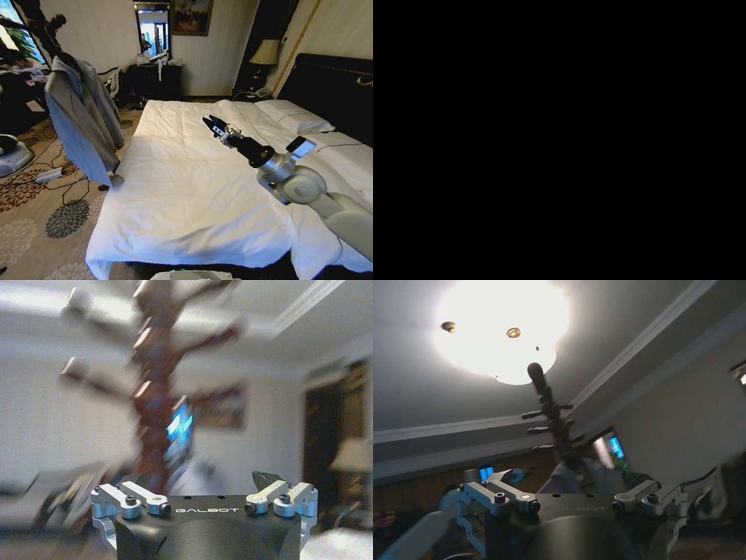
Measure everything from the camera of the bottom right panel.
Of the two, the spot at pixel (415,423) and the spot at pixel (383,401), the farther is the spot at pixel (415,423).
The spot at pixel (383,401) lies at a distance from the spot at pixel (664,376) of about 3.94 meters.
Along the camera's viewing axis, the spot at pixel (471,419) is 3.49 meters out.
